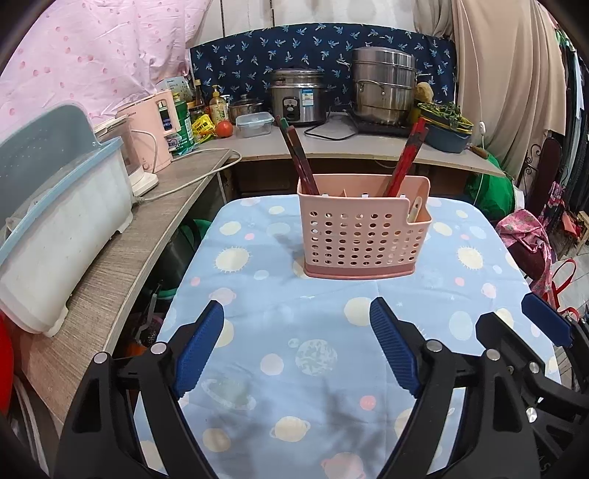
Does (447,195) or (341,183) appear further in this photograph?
(447,195)

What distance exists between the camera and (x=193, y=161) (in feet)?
2.03

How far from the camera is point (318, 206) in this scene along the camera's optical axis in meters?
0.27

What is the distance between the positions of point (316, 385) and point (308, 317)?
0.325 feet

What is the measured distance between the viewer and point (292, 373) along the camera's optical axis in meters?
0.24

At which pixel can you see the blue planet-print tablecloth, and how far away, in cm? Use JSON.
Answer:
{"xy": [324, 354], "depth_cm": 25.9}

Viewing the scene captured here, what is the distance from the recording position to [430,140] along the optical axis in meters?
0.72

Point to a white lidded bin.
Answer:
(55, 228)

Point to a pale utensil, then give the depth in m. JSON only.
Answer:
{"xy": [415, 209], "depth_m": 0.312}

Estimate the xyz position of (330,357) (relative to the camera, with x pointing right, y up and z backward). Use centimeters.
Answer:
(4.4, -14.9, -25.5)

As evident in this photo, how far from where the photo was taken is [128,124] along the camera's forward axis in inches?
17.25

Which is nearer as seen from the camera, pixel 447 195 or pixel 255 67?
pixel 447 195

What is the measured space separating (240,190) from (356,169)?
1.524ft

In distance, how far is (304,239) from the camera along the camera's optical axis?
31.6 cm

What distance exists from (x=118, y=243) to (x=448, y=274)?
620 millimetres

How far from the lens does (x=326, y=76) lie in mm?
947

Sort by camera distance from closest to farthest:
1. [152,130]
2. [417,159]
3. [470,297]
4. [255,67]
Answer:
[470,297] → [152,130] → [417,159] → [255,67]

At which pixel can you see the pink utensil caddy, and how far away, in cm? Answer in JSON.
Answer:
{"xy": [363, 227], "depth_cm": 27.9}

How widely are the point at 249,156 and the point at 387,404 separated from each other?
0.70 meters

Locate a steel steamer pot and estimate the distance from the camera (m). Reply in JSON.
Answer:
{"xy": [383, 87], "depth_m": 0.655}

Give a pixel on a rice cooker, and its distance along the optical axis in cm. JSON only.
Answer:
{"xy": [296, 96], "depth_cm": 78.4}

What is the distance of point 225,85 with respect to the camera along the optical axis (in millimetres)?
1006

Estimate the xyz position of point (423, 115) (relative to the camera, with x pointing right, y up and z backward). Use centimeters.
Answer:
(49.9, 48.1, -68.0)
